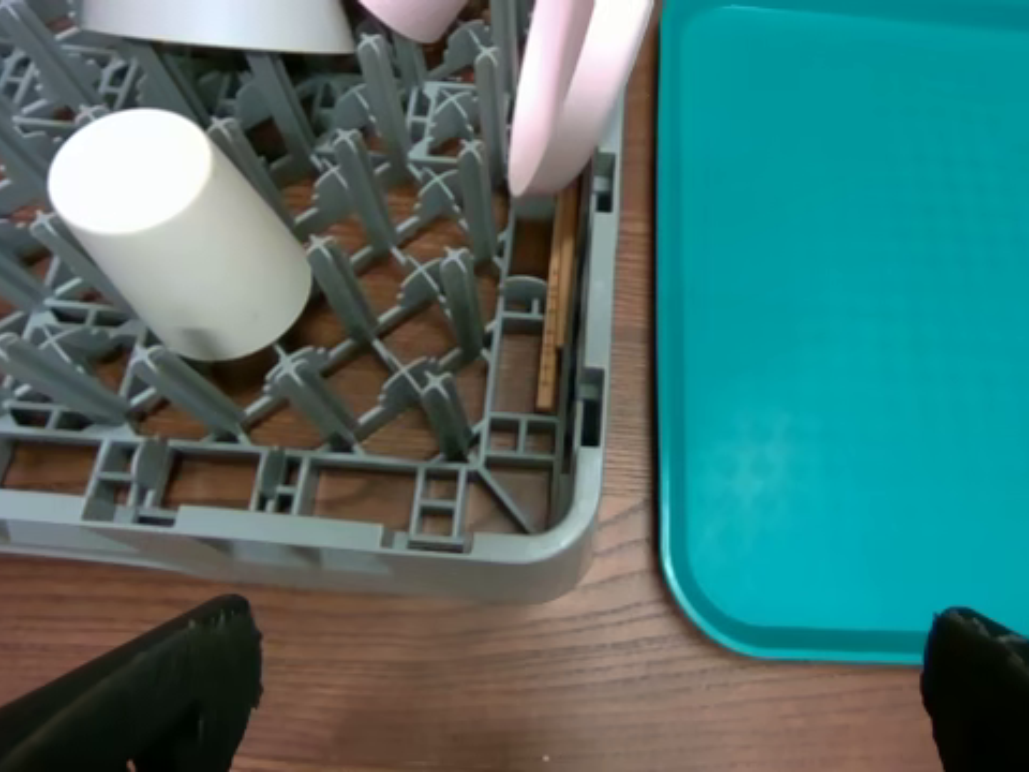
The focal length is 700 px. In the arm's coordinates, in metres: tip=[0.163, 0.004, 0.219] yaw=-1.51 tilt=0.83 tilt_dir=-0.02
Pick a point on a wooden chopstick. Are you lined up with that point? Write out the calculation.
Wooden chopstick: pixel (558, 301)
Where the gripper would land, going straight down: (549, 650)
Error right in the picture ≈ -0.002 m
Error up in the picture ≈ 0.156 m
Picture right, in the arm's axes = (cos(yaw), sin(yaw)) = (cos(-1.51), sin(-1.51)) = (0.061, -0.998)
Picture up, in the arm's axes = (-sin(yaw), cos(yaw)) = (0.998, 0.061)
Move = error right × picture right + error up × picture up = -0.002 × (0.061, -0.998) + 0.156 × (0.998, 0.061) = (0.156, 0.012) m
Target = tip + move = (0.163, 0.004) + (0.156, 0.012) = (0.319, 0.016) m
Distance to move = √(0.156² + 0.012²) = 0.156 m
Lined up (within 0.02 m)? 0.156 ≥ 0.02, so no
